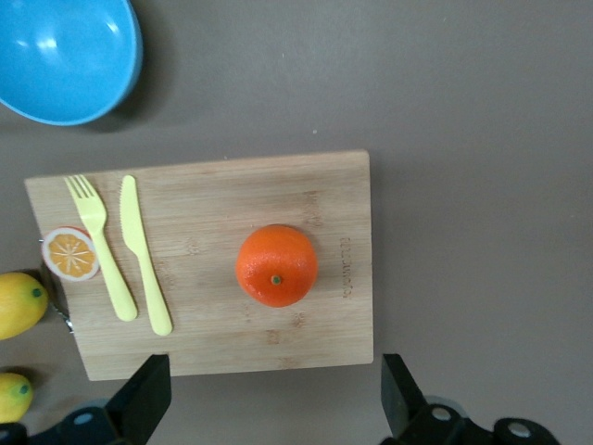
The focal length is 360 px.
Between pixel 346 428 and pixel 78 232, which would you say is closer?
pixel 78 232

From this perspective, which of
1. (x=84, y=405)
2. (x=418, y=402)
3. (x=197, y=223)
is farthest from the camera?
(x=84, y=405)

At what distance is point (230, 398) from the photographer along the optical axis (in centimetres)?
43.4

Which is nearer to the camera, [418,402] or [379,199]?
[418,402]

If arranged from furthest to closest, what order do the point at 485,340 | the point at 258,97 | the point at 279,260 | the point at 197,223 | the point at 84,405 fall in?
the point at 84,405
the point at 485,340
the point at 197,223
the point at 258,97
the point at 279,260

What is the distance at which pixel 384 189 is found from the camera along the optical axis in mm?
358

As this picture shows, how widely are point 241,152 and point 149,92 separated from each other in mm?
99

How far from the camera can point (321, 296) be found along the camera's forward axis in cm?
38.1

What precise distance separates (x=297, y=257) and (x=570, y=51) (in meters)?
0.31

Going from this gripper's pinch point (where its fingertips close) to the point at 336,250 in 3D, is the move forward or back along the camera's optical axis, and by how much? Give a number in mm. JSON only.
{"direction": "forward", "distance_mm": 201}

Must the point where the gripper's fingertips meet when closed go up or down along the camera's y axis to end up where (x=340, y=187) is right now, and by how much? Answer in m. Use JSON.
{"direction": "up", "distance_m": 0.099}

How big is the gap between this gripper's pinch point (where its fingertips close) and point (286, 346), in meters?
0.25

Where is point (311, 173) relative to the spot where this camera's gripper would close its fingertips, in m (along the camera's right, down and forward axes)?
(0.022, -0.112, 0.177)

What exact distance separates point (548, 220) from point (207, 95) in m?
0.36

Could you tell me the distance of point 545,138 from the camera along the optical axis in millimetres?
345

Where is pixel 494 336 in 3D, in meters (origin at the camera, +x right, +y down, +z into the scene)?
(0.224, 0.127, 0.410)

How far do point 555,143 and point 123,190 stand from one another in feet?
1.38

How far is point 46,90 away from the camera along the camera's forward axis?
0.30 m

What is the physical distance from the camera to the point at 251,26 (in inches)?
12.37

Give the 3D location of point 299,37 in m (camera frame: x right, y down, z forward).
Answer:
(0.000, -0.168, 0.317)

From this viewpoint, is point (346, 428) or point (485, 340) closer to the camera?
point (485, 340)

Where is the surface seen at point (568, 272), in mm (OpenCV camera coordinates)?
(293, 50, 387)

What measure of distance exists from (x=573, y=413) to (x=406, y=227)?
0.33 meters

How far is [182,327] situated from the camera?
391 mm

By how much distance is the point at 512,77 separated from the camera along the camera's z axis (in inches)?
12.92

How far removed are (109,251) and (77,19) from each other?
0.21 meters

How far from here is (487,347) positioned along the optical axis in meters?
0.41
